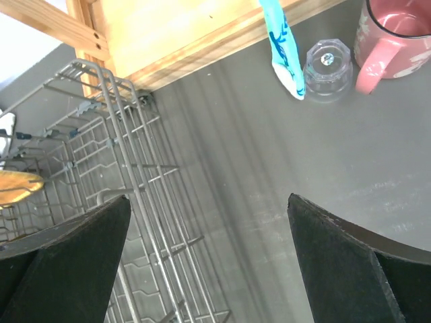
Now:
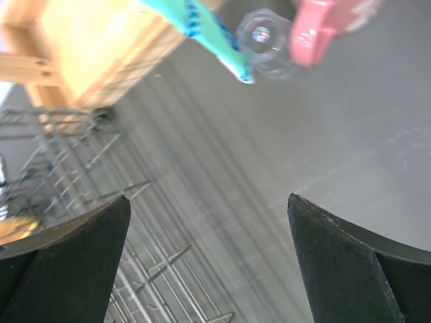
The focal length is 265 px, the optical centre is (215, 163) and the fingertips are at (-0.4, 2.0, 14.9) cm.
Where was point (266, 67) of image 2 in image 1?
[319, 89]
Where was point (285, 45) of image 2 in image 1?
[343, 74]
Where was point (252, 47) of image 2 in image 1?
[317, 68]
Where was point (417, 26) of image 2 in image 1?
out of view
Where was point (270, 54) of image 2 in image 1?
[329, 78]
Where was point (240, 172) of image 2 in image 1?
[266, 178]
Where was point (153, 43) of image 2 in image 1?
[220, 44]
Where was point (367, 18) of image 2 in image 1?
[413, 71]
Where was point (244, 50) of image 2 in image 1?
[309, 68]
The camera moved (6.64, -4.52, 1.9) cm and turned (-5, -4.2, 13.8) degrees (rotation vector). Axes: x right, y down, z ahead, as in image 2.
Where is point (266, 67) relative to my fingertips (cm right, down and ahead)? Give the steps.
Match in image 1: (319, 89)
Lens distortion: small
Without the rotation = (319, 89) rotated by (5, 4.2, -13.8) degrees = (321, 34)
Shift in x = 321 - 266 = 55 px
Pixels from centre = 321 - 215 = 106 px
Depth = (focal length * move right - pixels from centre * move ahead) / shift = (265 * 6.64 - 106 * 1.9) / 55 = (1759.6 - 201.4) / 55 = 1558.2 / 55 = 28.3 cm
Right of the camera = (x - centre x) * depth / focal length = (266 - 215) * 28.3 / 265 = 5.4 cm
Down from the camera = (y - centre y) * depth / focal length = (67 - 163) * 28.3 / 265 = -10.3 cm
From the fingertips = (right, down, depth) - fingertips = (5.4, -10.3, 28.3) - (-0.4, 2.0, 14.9) = (5.8, -12.3, 13.4) cm
Between the fingers? no
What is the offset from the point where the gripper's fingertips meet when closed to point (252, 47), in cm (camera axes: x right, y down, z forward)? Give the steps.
Match in image 1: (317, 68)
Lens distortion: small
Without the rotation = (317, 68) rotated by (5, 4.2, -13.8) degrees = (314, 12)
Shift in x = 314 - 252 = 62 px
Pixels from centre = 314 - 215 = 99 px
Depth = (focal length * move right - pixels from centre * move ahead) / shift = (265 * 6.64 - 99 * 1.9) / 62 = (1759.6 - 188.1) / 62 = 1571.5 / 62 = 25.3 cm
Right of the camera = (x - centre x) * depth / focal length = (252 - 215) * 25.3 / 265 = 3.5 cm
Down from the camera = (y - centre y) * depth / focal length = (47 - 163) * 25.3 / 265 = -11.1 cm
From the fingertips = (right, down, depth) - fingertips = (3.5, -11.1, 25.3) - (-0.4, 2.0, 14.9) = (3.9, -13.1, 10.4) cm
Between the fingers? no
